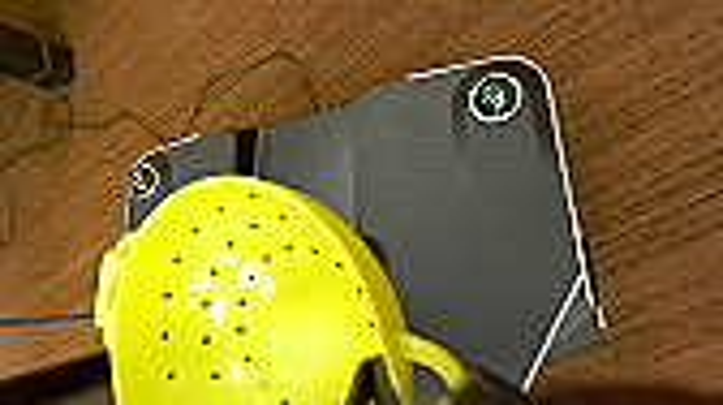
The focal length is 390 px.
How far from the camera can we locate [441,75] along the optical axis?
18.18 inches

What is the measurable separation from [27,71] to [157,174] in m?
0.835

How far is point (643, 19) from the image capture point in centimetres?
59.9

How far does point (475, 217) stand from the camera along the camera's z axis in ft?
1.371

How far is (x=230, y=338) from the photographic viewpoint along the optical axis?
0.170 m

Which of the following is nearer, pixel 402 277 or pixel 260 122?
pixel 402 277

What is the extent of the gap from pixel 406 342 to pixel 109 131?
124.9cm

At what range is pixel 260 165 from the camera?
0.614m

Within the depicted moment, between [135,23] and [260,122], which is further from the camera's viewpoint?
[135,23]

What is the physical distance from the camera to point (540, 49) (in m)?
0.660

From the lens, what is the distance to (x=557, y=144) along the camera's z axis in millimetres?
402

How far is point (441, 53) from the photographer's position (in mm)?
739

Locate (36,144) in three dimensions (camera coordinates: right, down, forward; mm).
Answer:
(-1057, -189, 1267)

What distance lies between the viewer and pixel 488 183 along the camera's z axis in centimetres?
41.8

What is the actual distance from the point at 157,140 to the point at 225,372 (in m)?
1.022

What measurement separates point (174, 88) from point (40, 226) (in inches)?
27.33

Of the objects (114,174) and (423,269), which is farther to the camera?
(114,174)

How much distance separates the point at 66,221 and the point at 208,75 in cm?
68.1

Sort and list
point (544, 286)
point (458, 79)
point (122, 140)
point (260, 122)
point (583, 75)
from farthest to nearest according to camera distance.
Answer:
point (122, 140) > point (260, 122) > point (583, 75) > point (458, 79) > point (544, 286)

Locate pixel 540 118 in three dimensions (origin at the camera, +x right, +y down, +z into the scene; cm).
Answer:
(18.9, -8.8, 40.9)

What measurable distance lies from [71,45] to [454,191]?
53.58 inches

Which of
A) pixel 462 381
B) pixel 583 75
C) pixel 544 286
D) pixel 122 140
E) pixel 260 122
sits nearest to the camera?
pixel 462 381

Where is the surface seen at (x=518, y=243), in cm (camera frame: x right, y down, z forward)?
(16.0, 4.2, 39.5)
